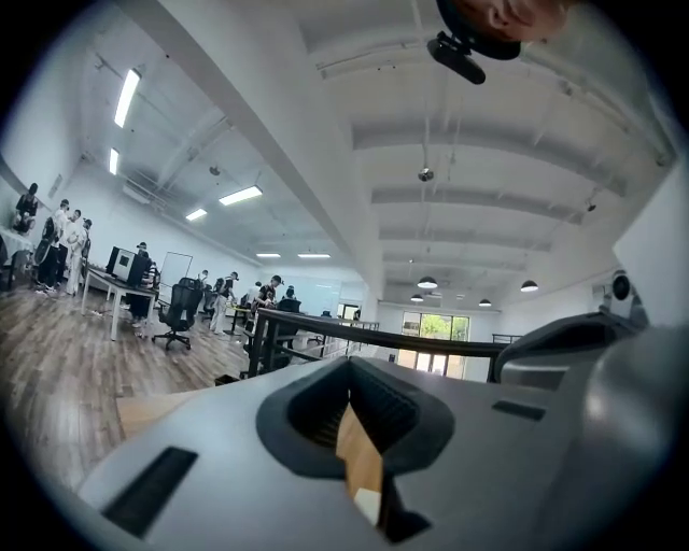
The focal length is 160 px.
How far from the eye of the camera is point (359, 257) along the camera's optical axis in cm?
309.3

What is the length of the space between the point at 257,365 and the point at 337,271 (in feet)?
15.085

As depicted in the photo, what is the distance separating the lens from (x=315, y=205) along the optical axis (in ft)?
5.381

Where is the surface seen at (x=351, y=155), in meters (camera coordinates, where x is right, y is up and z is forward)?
(0.116, 1.878, 2.171)

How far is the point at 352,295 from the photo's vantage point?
541.0 cm

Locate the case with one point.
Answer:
(366, 505)

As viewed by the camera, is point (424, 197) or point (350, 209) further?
point (424, 197)

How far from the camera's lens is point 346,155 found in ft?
6.571

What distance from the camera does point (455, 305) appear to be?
17.920 feet

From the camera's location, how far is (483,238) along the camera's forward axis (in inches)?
141.18

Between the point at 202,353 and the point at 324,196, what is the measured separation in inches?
119.69

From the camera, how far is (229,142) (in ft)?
6.720

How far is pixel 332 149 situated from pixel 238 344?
155.07 inches

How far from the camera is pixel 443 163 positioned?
2.192 m

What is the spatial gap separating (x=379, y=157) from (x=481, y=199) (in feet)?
7.452

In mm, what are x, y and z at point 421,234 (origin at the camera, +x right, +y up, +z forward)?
(2164, 1184, 4201)

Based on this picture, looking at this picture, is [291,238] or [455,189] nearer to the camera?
[455,189]

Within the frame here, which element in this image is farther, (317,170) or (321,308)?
(321,308)
